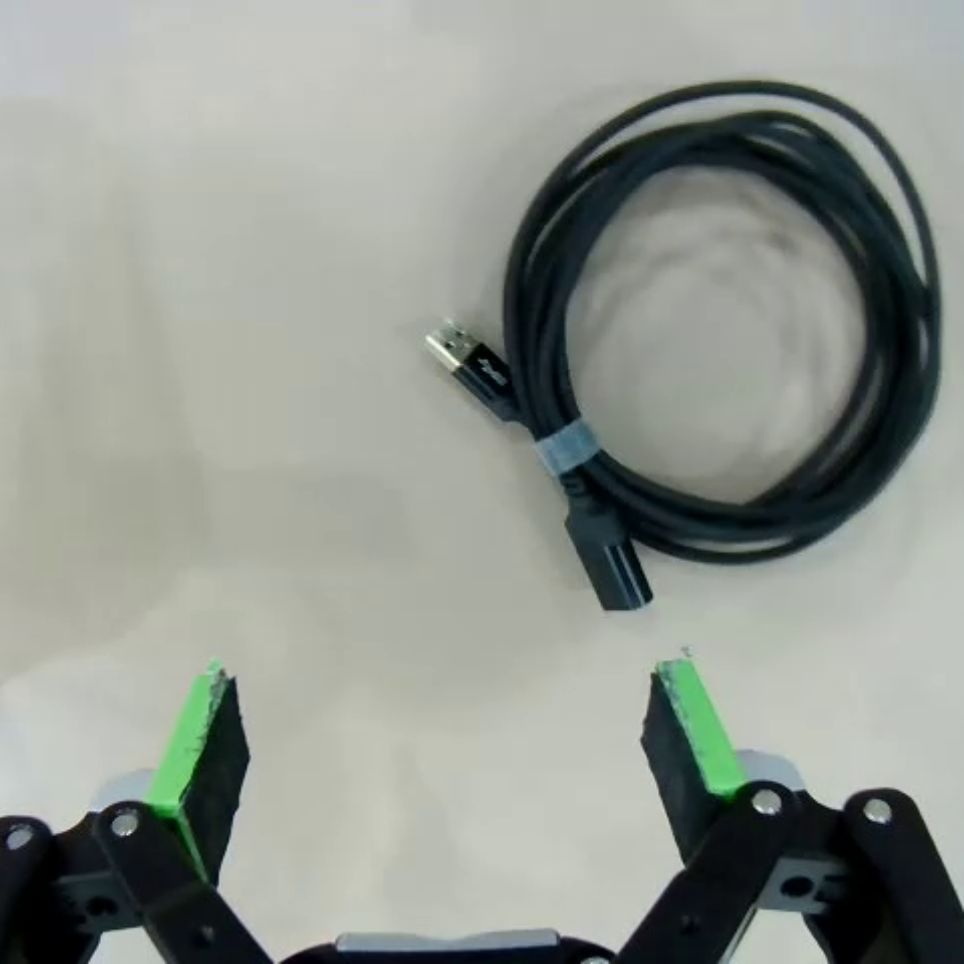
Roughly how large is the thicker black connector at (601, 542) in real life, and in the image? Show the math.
Actual span ≈ 3.5 cm
Edges: (583, 501), (632, 609)
Span in pixels = √((632 - 583)² + (609 - 501)²) = 119 px
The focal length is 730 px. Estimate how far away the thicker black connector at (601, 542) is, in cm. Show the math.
Distance = focal length · actual span / span in pixels = 730 · 3.5 / 119 = 21.5 cm
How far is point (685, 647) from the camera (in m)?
0.22
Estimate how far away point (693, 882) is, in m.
0.09
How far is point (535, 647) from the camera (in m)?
0.23
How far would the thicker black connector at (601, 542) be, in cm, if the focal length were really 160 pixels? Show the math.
Distance = focal length · actual span / span in pixels = 160 · 3.5 / 119 = 4.7 cm
